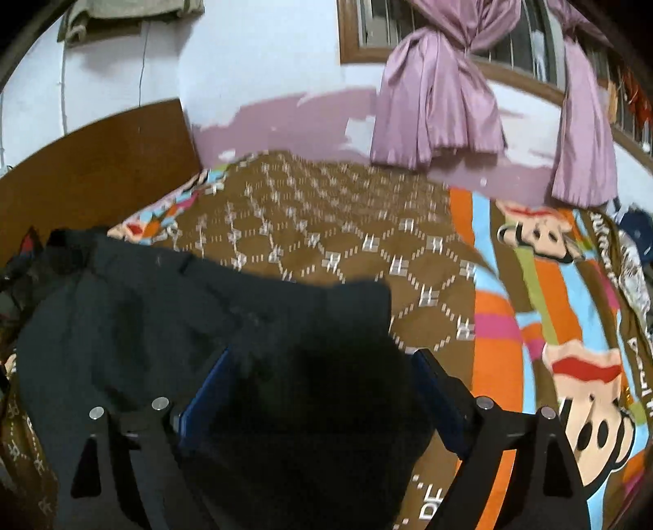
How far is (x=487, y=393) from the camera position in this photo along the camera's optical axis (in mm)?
199

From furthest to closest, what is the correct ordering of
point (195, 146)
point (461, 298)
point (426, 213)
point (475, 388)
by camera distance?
point (195, 146) > point (426, 213) > point (461, 298) > point (475, 388)

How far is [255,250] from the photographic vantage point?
43.9cm

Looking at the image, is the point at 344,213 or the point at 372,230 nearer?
the point at 372,230

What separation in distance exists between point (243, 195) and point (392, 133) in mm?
562

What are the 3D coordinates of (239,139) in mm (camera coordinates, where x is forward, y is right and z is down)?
(1033, -408, -709)

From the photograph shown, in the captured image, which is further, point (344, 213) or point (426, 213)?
point (344, 213)

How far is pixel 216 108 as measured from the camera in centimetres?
94.2

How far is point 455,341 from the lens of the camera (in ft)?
0.82

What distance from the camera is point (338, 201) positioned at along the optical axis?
2.139ft

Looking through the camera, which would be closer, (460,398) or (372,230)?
(460,398)

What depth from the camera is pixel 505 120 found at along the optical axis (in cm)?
56.8

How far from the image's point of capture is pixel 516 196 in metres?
0.72

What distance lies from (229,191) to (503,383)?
0.79 meters

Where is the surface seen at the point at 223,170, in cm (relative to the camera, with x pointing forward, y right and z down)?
(83.1, -37.6, -43.2)

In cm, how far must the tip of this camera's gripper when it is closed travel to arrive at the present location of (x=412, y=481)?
14.8

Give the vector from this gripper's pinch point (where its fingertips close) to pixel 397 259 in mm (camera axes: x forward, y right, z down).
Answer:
(234, 111, -72)

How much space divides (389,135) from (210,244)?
2.364 feet

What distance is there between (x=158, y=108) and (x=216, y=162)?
1.543 feet

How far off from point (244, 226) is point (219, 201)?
262mm

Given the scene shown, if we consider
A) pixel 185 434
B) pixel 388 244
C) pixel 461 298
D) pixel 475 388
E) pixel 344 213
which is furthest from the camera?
pixel 344 213

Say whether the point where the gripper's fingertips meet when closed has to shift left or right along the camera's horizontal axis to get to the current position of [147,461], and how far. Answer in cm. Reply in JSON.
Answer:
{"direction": "left", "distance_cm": 4.7}

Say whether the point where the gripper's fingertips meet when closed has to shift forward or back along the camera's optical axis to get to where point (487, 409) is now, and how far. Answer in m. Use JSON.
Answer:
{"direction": "back", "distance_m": 0.067}

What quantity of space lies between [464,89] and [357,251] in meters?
0.75

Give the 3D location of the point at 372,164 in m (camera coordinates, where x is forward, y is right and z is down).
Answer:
(0.897, 0.195, -0.473)

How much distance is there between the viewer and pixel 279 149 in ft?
3.31

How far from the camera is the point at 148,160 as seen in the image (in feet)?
2.78
